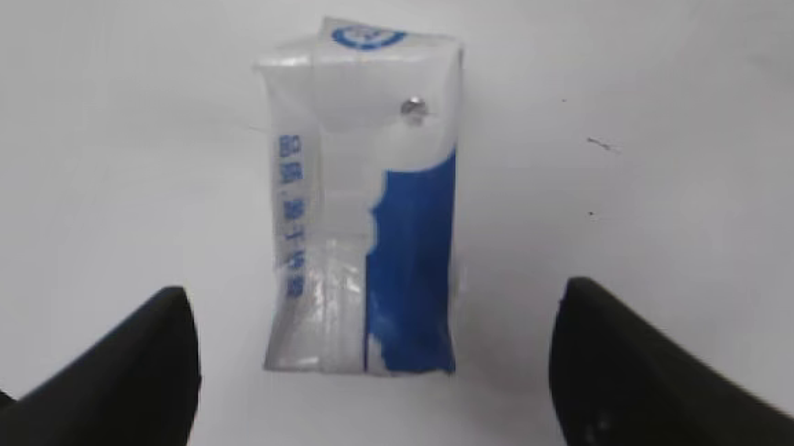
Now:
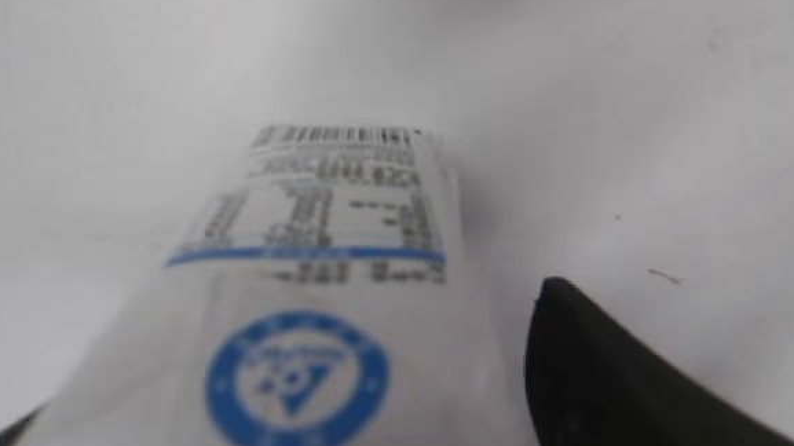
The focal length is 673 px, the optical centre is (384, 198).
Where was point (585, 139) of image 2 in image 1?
[531, 36]
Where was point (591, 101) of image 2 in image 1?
[534, 9]
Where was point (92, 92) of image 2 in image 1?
[199, 9]
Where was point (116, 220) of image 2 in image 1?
[211, 100]
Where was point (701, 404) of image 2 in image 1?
on the gripper
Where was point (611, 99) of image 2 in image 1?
[548, 8]
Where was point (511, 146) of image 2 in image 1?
[481, 42]
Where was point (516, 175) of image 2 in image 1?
[485, 63]
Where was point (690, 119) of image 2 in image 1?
[602, 20]
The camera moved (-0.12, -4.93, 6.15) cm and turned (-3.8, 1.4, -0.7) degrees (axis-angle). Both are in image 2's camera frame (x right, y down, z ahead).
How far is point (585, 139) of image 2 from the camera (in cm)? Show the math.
Same point in image 1: (531, 36)
Lens distortion: small
Corrected for the turn = (531, 36) rotated by (3.8, -1.4, 0.7) degrees = (519, -9)
Parallax in y = -9 − 139 = -148 px
Pixels from centre = -9 − 198 = -207 px
Depth = (focal length × move down − pixels from centre × move ahead) / parallax = (673 × (-4.93) − (-207) × 6.15) / (-148) = (-3317.89 − (-1273.05)) / (-148) = -2044.84 / (-148) = 13.8 cm
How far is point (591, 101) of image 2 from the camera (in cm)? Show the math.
Same point in image 1: (534, 9)
Lens distortion: small
Corrected for the turn = (534, 9) rotated by (3.8, -1.4, 0.7) degrees = (522, -37)
Parallax in y = -37 − 101 = -138 px
Pixels from centre = -37 − 198 = -235 px
Depth = (focal length × move down − pixels from centre × move ahead) / parallax = (673 × (-4.93) − (-235) × 6.15) / (-138) = (-3317.89 − (-1445.25)) / (-138) = -1872.64 / (-138) = 13.6 cm
